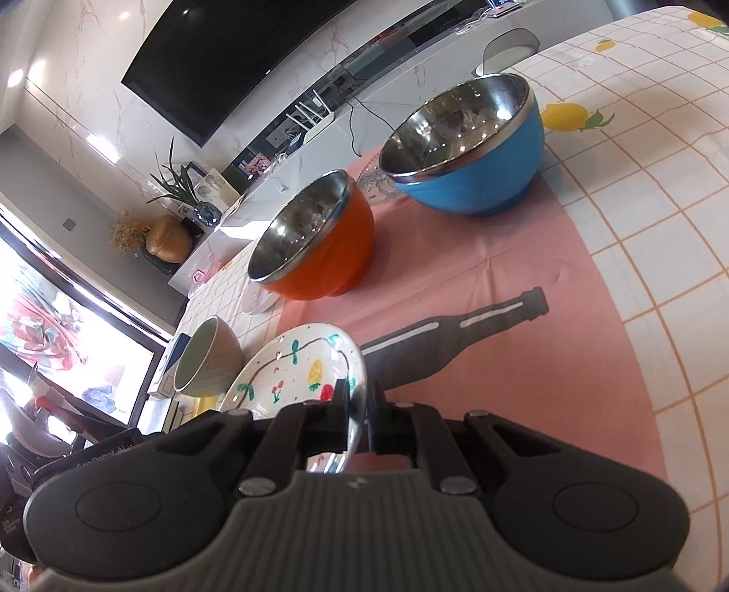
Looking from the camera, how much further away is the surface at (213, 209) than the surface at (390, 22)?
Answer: around 0.76 meters
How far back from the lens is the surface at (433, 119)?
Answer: around 0.25 meters
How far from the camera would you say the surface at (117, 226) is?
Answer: around 1.97 meters
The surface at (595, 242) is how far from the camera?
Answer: around 0.16 meters
